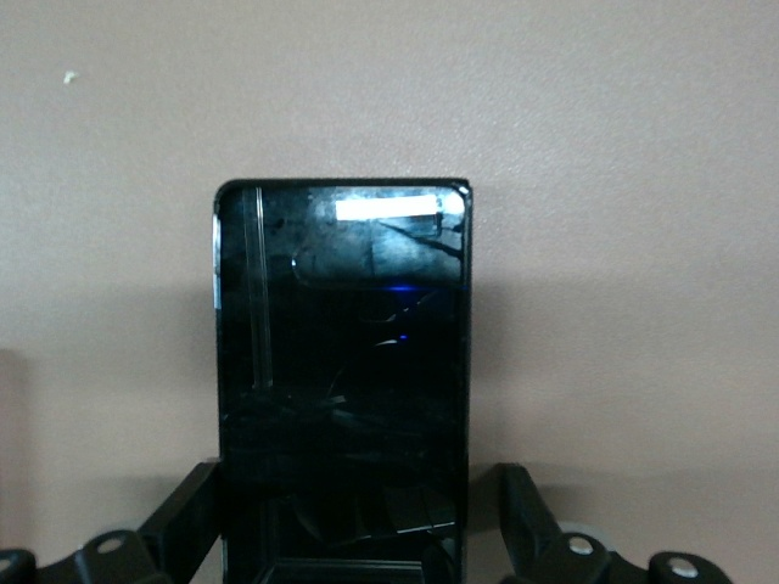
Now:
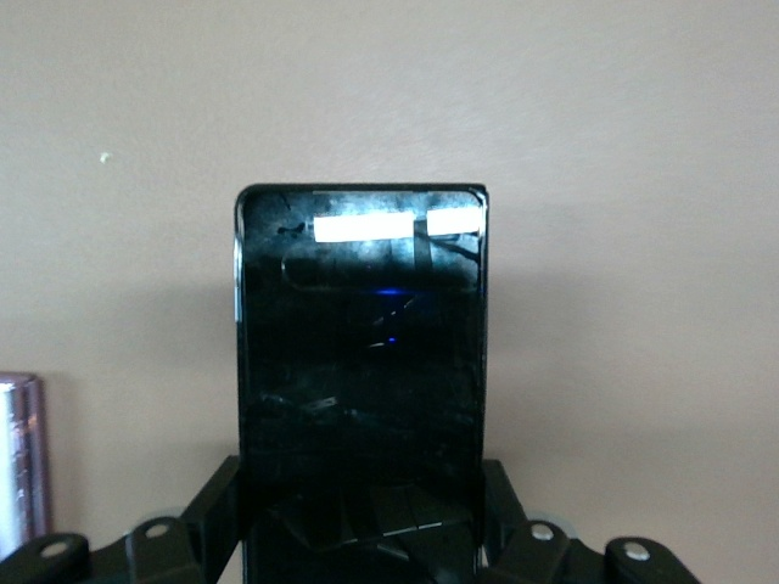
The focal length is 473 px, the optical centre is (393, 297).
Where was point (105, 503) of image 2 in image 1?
[60, 516]
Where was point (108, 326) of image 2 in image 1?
[71, 292]
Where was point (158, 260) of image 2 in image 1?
[135, 210]
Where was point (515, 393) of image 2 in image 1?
[582, 387]
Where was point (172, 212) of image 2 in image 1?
[153, 148]
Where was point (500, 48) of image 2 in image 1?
out of view
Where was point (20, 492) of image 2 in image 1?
out of view
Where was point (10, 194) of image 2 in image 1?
out of view
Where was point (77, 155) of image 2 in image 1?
[34, 73]
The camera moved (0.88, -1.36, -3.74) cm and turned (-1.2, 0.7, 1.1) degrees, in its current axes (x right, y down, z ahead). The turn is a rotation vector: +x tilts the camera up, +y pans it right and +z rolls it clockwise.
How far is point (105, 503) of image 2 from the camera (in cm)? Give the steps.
Match in image 1: (60, 516)
Lens distortion: small
With the camera's turn undone = (60, 516) rotated by (1.2, -0.7, -1.1) degrees = (59, 512)
Parallax in x = 59 - 105 = -46 px
Pixels from centre = 59 - 393 = -334 px
Depth = (focal length × move right - pixels from centre × move ahead) / parallax = (473 × 0.88 - (-334) × (-3.74)) / (-46) = (416.24 - 1249.16) / (-46) = -832.92 / (-46) = 18.1 cm
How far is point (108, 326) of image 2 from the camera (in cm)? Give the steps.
Match in image 1: (71, 292)
Lens distortion: small
With the camera's turn undone = (71, 292) rotated by (1.2, -0.7, -1.1) degrees = (62, 288)
Parallax in x = 62 - 108 = -46 px
Pixels from centre = 62 - 393 = -331 px
Depth = (focal length × move right - pixels from centre × move ahead) / parallax = (473 × 0.88 - (-331) × (-3.74)) / (-46) = (416.24 - 1237.94) / (-46) = -821.7 / (-46) = 17.9 cm
